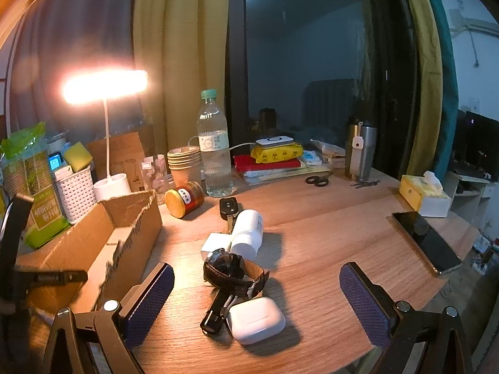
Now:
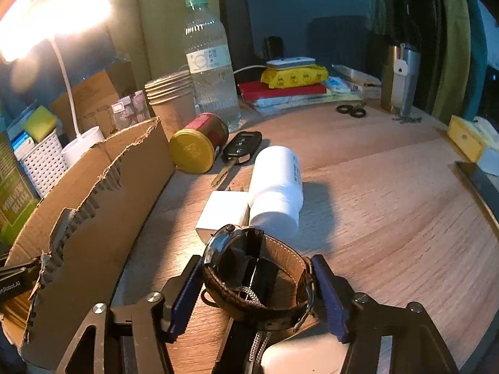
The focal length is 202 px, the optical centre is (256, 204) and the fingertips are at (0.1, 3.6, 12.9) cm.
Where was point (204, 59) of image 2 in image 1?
[211, 143]
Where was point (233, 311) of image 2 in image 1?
[220, 283]
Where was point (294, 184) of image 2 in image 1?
[256, 231]
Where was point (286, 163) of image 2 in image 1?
[253, 219]
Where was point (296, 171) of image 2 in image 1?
[259, 224]
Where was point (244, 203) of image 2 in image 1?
[229, 240]
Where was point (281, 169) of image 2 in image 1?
[250, 223]
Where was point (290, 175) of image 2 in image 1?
[255, 226]
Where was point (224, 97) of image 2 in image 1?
[222, 171]
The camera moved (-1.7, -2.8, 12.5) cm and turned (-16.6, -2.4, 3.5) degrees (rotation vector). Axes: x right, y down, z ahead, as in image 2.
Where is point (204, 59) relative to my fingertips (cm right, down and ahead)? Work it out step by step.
Match in image 1: (211, 143)
Lens distortion: too large to triangulate
Estimated depth ~ 21.2 cm
Right of the camera ~ -6.9 cm
Down from the camera ~ -19.5 cm
From the fingertips = (right, down, depth) - fingertips = (-6.9, -19.5, 21.2) - (0.1, 3.6, 12.9) = (-7.0, -23.1, 8.3) cm
If I closed now, would that point be between the fingertips? no
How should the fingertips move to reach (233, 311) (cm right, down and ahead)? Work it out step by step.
Match in image 1: (220, 283)
Lens distortion: large, but it mostly cancels out here
With the camera's turn undone = (220, 283) rotated by (16.6, 2.4, -3.5) degrees = (234, 222)
Shift in y = 222 - 311 = -89 px
Pixels from centre = 222 - 204 = 18 px
Depth = (focal length * move down - pixels from centre * move ahead) / shift = (202 * (-2.8) - 18 * 12.5) / (-89) = (-565.6 - 225) / (-89) = -790.6 / (-89) = 8.9 cm
Right of the camera ~ -1.1 cm
Down from the camera ~ 5.2 cm
From the fingertips = (right, down, depth) - fingertips = (-1.1, 5.2, 8.9) - (0.1, 3.6, 12.9) = (-1.2, 1.6, -4.0) cm
If I closed now, would that point be between the fingertips? maybe
